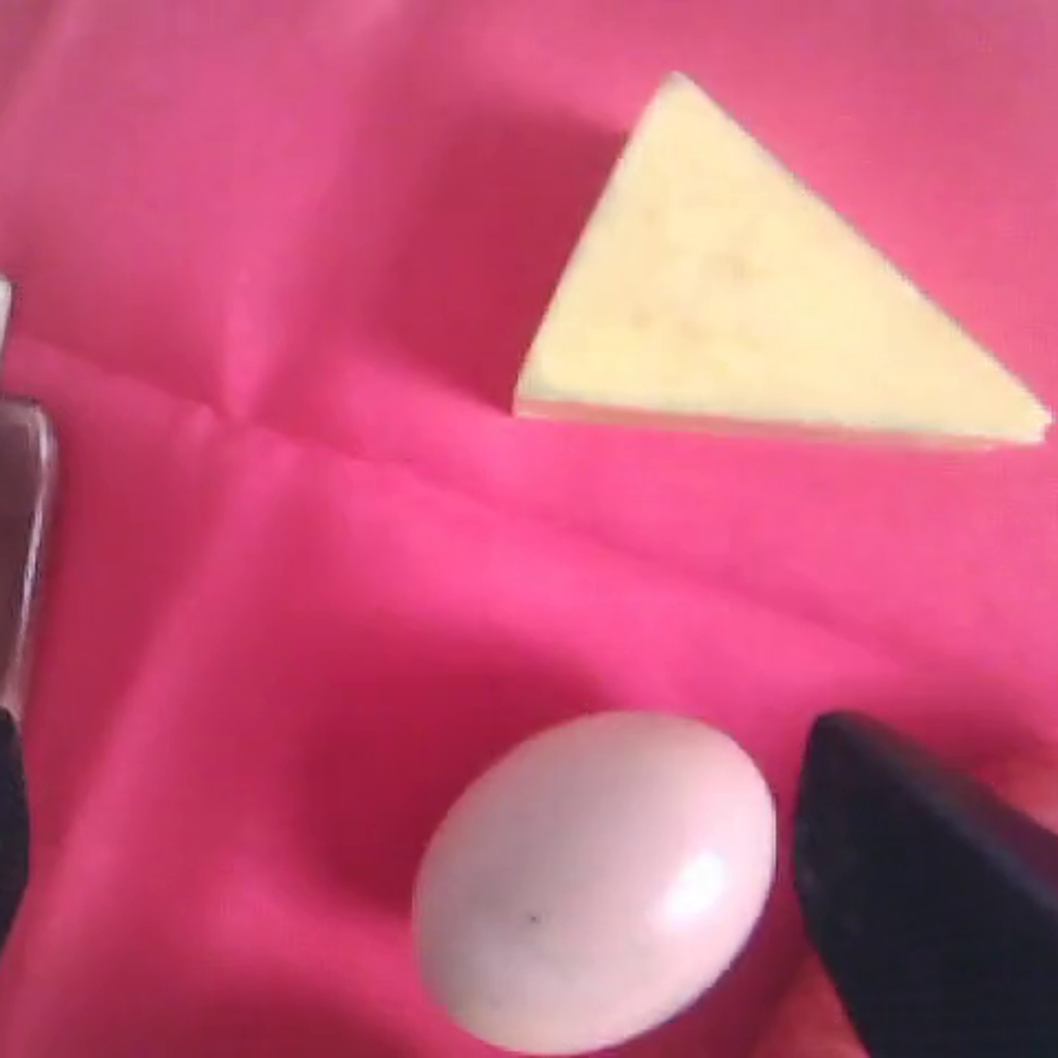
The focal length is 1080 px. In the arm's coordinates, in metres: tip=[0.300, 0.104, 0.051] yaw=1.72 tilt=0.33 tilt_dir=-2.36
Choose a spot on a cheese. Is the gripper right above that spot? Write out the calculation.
Cheese: at (765, 298)
Spot straight below the gripper: (485, 654)
Gap right in the image: about 0.038 m
Gap up in the image: about 0.057 m
Image right, in the arm's axes = (cos(yaw), sin(yaw)) = (cos(1.72), sin(1.72)) = (-0.149, 0.989)
Image up, in the arm's axes = (-sin(yaw), cos(yaw)) = (-0.989, -0.149)
Move = gap right * image right + gap up * image up = 0.038 * (-0.149, 0.989) + 0.057 * (-0.989, -0.149) = (-0.062, 0.029) m
Goal = tip + move = (0.300, 0.104) + (-0.062, 0.029) = (0.238, 0.133) m
Distance to move = sqrt((-0.062)^2 + 0.029^2) = 0.068 m
Lined up (within 0.02 m)? 0.068 >= 0.02, so no
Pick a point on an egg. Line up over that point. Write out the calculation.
Egg: at (596, 871)
Spot straight below the gripper: (485, 654)
Gap right in the image: about 0.018 m
Gap up in the image: about -0.019 m
Image right, in the arm's axes = (cos(yaw), sin(yaw)) = (cos(1.72), sin(1.72)) = (-0.149, 0.989)
Image up, in the arm's axes = (-sin(yaw), cos(yaw)) = (-0.989, -0.149)
Move = gap right * image right + gap up * image up = 0.018 * (-0.149, 0.989) + (-0.019) * (-0.989, -0.149) = (0.016, 0.021) m
Goal = tip + move = (0.300, 0.104) + (0.016, 0.021) = (0.316, 0.125) m
Distance to move = sqrt(0.016^2 + 0.021^2) = 0.026 m
Already lined up (within 0.02 m)? 0.026 >= 0.02, so no
